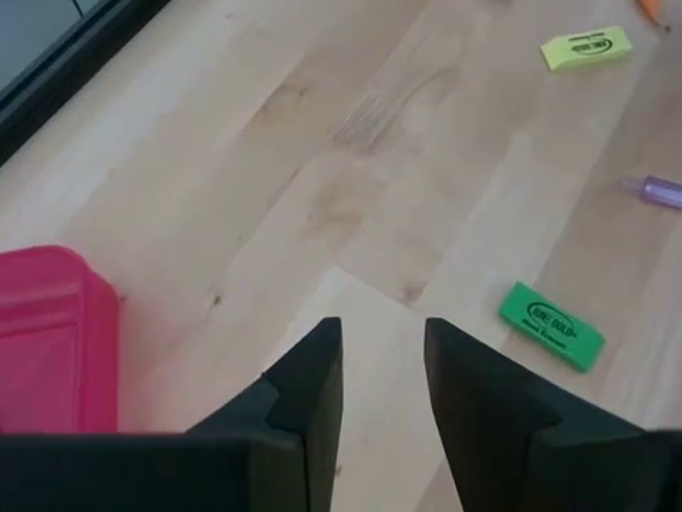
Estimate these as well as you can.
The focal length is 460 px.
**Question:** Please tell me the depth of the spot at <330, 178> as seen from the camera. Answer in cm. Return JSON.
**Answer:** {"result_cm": 26.1}

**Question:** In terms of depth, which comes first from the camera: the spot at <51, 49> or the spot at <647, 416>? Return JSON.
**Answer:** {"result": "spot at <647, 416>"}

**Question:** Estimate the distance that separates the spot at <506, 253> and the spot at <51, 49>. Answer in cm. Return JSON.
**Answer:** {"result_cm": 29.8}

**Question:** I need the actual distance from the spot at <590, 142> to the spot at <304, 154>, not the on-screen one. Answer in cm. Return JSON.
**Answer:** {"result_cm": 16.3}

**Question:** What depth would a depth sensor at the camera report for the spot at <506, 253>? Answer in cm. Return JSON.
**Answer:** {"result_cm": 23.7}

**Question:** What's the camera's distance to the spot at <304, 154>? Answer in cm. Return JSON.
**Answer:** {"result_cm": 26.8}

